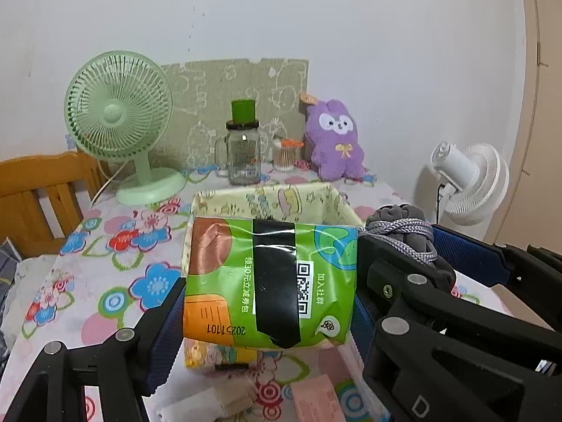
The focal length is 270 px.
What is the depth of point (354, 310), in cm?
9.9
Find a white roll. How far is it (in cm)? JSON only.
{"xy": [200, 413], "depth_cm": 18.3}
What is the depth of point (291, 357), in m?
0.251
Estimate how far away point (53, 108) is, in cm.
52.3
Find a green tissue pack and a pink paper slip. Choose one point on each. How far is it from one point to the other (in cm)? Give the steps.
Green tissue pack: at (271, 282), depth ≈ 10.5 cm
Pink paper slip: at (323, 417), depth ≈ 18.2 cm
Offset across the image ≈ 16.1 cm
Depth offset = 18.2 − 10.5 = 7.7 cm
Straight-line distance = √(offset across the image² + depth offset²) = √(16.1² + 7.7²) = 17.8 cm
